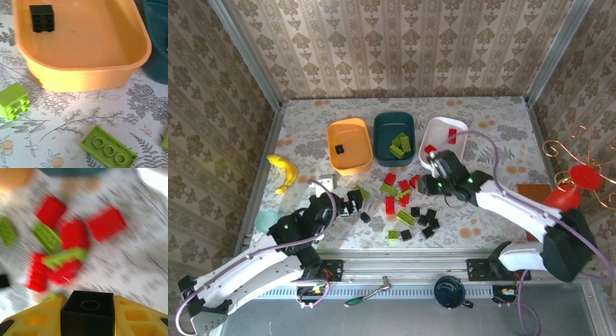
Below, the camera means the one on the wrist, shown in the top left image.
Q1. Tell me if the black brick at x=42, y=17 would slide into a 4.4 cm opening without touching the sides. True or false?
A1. true

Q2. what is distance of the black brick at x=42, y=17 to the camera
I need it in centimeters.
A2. 31.0 cm

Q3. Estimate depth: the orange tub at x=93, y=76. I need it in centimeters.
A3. 25.9 cm

